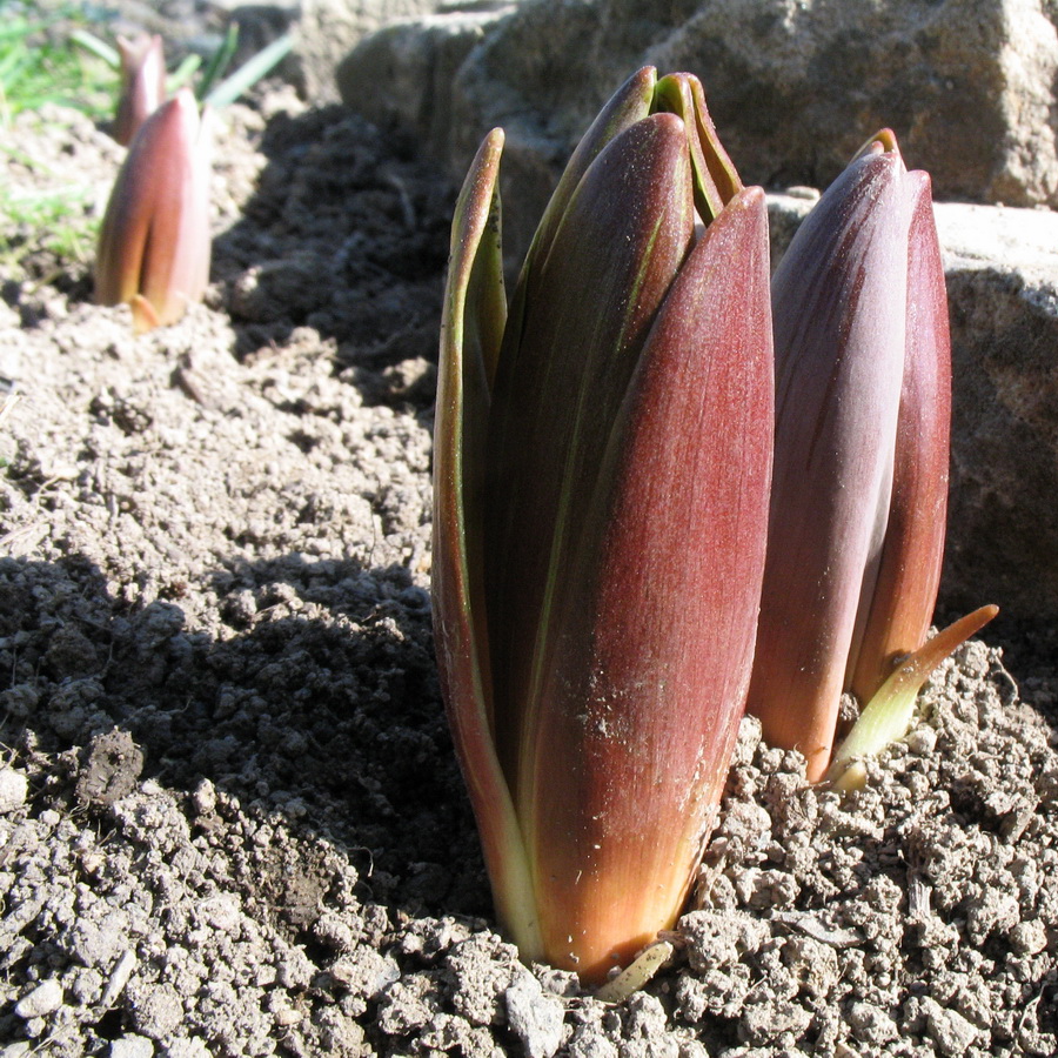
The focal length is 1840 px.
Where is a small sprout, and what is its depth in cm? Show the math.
Position in the image: (601, 521)
Edge pixels: (580, 972), (643, 69)
Span in pixels = sqrt((643 - 580)^2 + (972 - 69)^2) = 905 px
True span: about 10.1 cm
Depth = focal length * true span / span in pixels = 1840 * 10.1 / 905 = 20.5 cm
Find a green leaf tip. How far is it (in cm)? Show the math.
Position in the image: (901, 698)
Edge pixels: (830, 782), (990, 605)
Span in pixels = sqrt((990 - 830)^2 + (782 - 605)^2) = 239 px
True span: about 3.1 cm
Depth = focal length * true span / span in pixels = 1840 * 3.1 / 239 = 23.9 cm
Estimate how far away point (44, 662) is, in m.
0.244
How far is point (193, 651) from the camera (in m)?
0.248
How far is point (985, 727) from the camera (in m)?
0.256
